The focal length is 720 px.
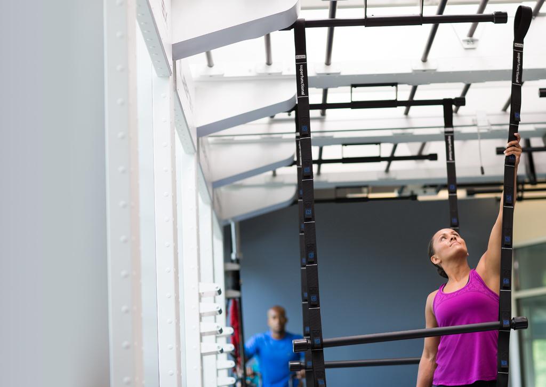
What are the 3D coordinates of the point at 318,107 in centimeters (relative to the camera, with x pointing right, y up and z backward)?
(33, 63, -522)

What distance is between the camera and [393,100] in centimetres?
516

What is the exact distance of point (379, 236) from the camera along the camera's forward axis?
11.2m

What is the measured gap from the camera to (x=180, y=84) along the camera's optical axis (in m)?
3.73

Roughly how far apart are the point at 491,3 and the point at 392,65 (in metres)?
0.83

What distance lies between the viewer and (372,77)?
17.1 feet

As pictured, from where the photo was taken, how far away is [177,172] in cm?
442

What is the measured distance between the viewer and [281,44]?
17.8 feet

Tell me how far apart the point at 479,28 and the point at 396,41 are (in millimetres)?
617

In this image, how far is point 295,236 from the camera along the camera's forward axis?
36.3 ft

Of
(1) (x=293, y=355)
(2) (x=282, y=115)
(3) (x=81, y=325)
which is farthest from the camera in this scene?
(1) (x=293, y=355)

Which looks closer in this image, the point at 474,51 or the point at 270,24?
the point at 270,24

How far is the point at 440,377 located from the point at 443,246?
0.63 metres

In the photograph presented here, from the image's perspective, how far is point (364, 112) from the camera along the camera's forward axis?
6586 millimetres

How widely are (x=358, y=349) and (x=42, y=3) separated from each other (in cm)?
975

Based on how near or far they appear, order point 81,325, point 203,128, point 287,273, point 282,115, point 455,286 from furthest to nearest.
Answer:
point 287,273, point 282,115, point 203,128, point 455,286, point 81,325

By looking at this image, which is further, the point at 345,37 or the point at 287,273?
the point at 287,273

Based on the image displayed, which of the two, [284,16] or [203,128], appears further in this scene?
[203,128]

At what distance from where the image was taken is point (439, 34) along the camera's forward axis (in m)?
5.41

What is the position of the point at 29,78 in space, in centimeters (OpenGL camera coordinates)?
(-52, 25, -154)

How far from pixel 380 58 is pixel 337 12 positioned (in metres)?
0.50

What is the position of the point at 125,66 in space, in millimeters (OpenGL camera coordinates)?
(-423, 362, -2059)

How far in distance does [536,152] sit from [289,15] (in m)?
5.24
